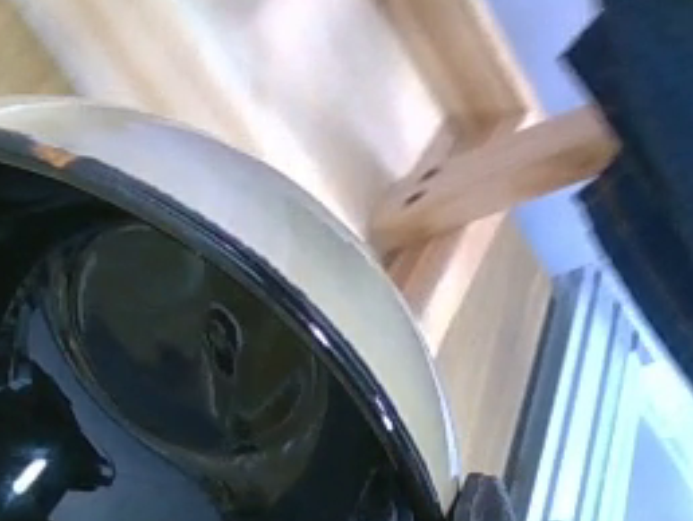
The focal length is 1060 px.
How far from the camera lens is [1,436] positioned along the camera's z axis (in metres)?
0.18

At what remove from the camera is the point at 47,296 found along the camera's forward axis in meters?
0.18

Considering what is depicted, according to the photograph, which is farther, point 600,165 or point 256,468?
point 600,165

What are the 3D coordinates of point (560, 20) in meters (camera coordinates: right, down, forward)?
(0.118, -0.131, 0.581)

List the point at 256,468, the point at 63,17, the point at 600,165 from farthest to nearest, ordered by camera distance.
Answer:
1. the point at 600,165
2. the point at 63,17
3. the point at 256,468

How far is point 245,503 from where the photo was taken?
18.0cm

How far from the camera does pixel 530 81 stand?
607mm

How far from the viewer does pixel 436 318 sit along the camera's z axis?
0.42 meters

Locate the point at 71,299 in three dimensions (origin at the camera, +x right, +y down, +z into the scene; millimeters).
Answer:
(-44, 7, 178)

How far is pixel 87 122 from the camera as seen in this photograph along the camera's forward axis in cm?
12.9

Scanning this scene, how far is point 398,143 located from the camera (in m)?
0.54

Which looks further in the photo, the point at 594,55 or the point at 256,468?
the point at 594,55

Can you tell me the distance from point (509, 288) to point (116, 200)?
19.58 inches

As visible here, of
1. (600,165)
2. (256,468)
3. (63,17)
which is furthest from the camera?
(600,165)

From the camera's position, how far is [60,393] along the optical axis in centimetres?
18.3

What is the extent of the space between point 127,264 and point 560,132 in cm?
30.8

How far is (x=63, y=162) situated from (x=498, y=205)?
0.36 m

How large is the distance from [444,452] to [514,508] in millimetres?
421

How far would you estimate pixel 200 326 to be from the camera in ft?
0.57

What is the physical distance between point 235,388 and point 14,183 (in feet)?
0.15

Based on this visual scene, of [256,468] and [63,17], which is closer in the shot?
[256,468]

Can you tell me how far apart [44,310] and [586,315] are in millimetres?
531

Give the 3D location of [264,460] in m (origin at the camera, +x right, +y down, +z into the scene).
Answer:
(-0.013, 0.034, 0.177)
